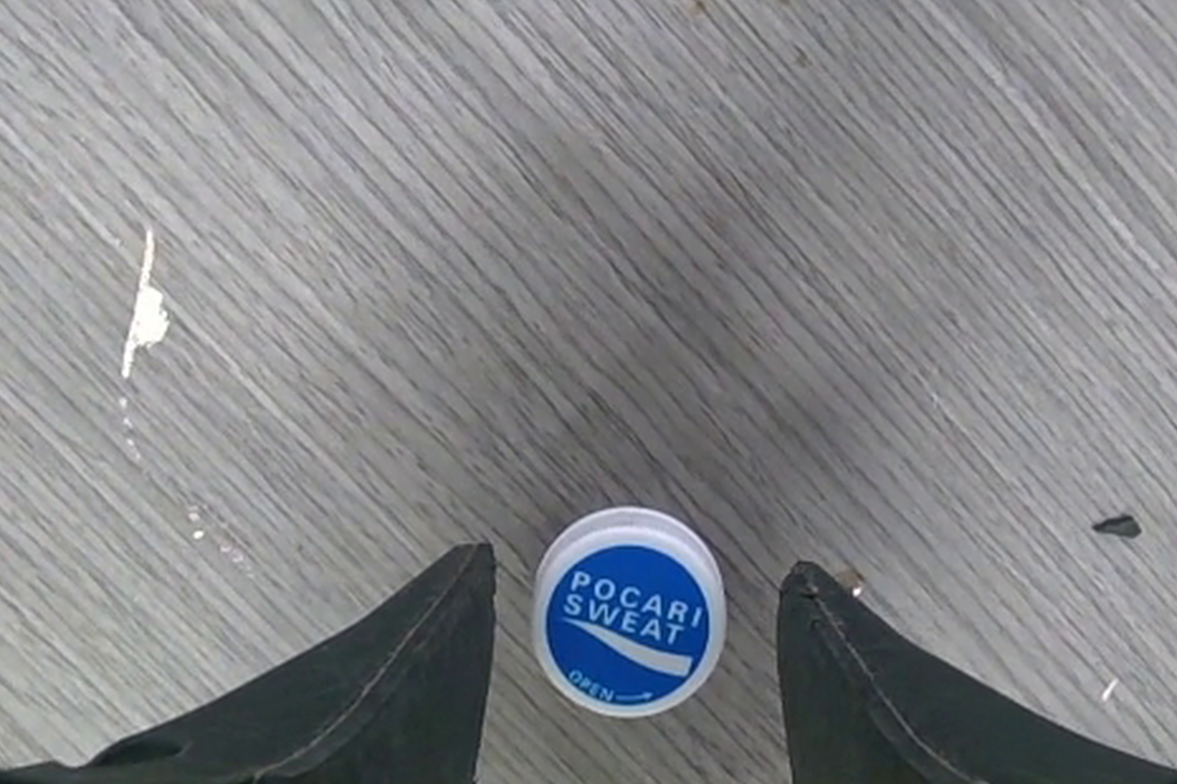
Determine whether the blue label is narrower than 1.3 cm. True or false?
False

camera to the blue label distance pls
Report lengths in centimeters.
14.5 cm

